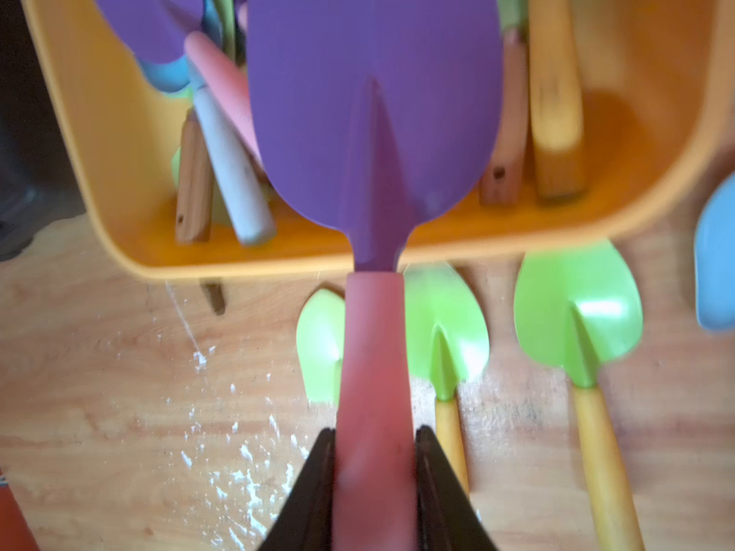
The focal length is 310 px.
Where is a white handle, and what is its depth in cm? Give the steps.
Pixel: (253, 222)
Endpoints: (203, 87), (260, 243)
Size in pixels = √((260 − 203)² + (243 − 87)²) = 166 px
Actual size ≈ 10.5 cm
Depth = focal length × actual size / size in pixels = 310 × 10.5 / 166 = 19.6 cm
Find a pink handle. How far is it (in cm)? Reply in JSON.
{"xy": [375, 485], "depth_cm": 6.5}
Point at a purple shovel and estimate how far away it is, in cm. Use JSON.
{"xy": [375, 79], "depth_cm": 9.2}
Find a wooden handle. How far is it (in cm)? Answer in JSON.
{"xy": [617, 529], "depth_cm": 19.5}
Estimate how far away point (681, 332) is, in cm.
18.7
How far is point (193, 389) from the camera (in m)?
0.34
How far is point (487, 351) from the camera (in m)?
0.22
